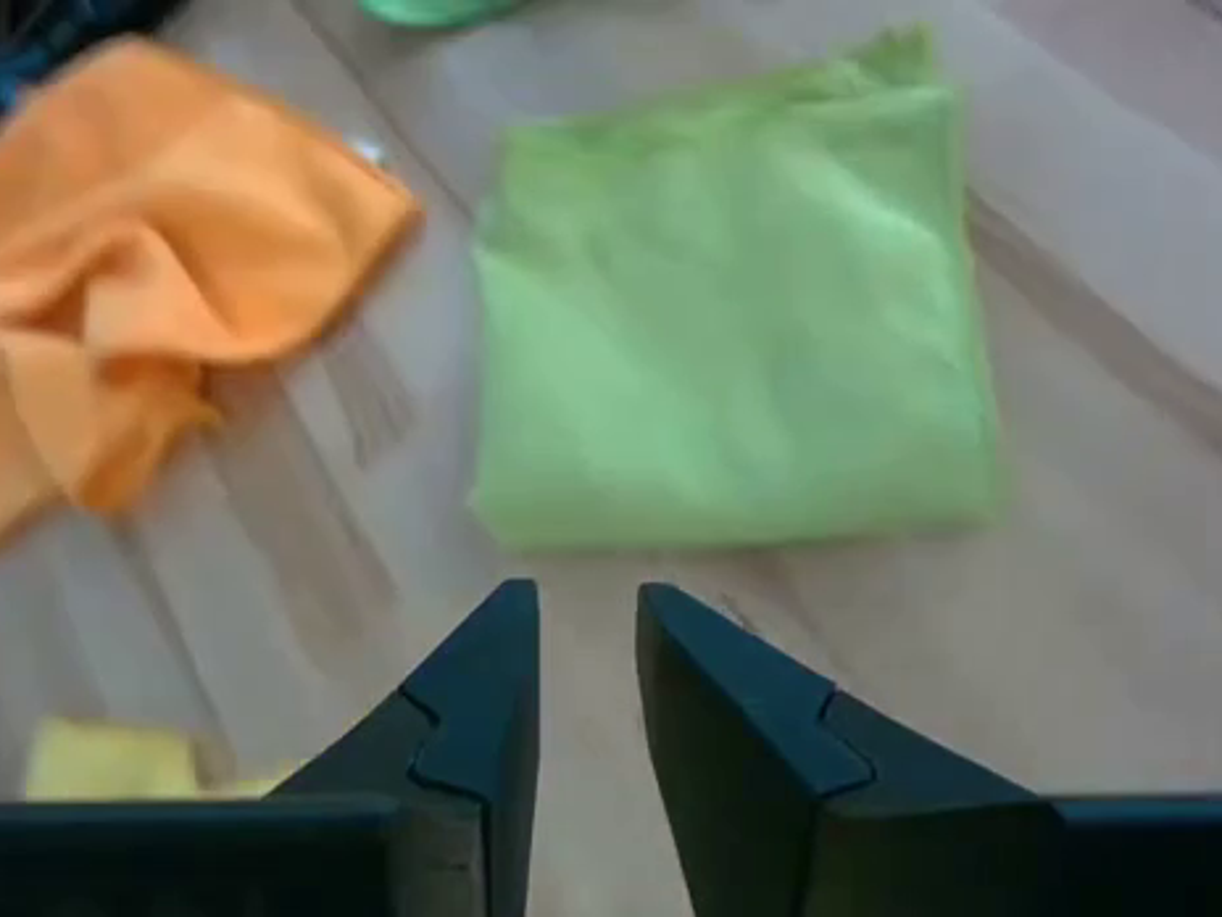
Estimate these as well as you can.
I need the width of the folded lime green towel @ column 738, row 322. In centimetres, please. approx. 15.0 centimetres
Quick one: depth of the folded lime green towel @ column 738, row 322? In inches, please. approx. 10.6 inches
